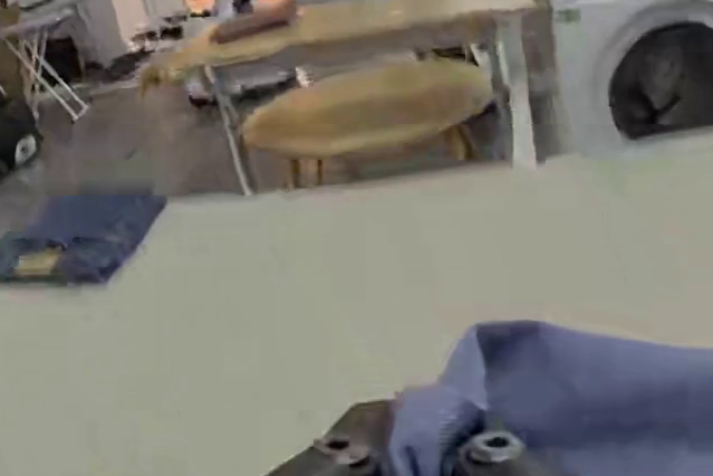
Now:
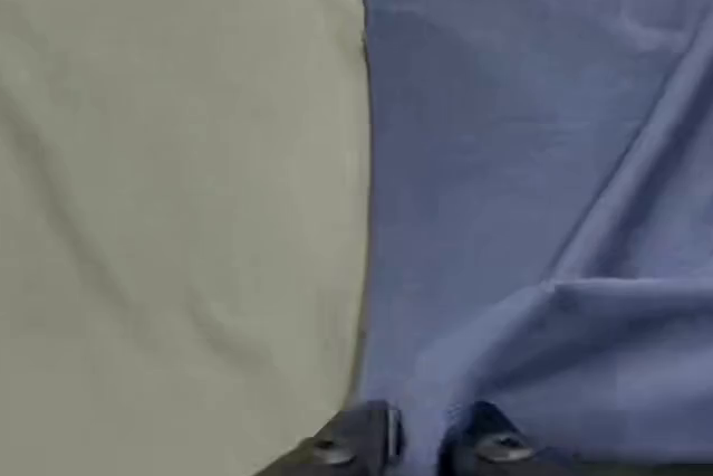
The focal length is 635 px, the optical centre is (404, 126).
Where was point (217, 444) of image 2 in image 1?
out of view
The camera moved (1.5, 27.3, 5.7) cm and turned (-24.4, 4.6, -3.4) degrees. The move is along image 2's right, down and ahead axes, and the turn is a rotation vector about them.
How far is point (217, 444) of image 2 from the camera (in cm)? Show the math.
Match in image 1: out of view, so can't triangulate
Depth ≈ 18.3 cm
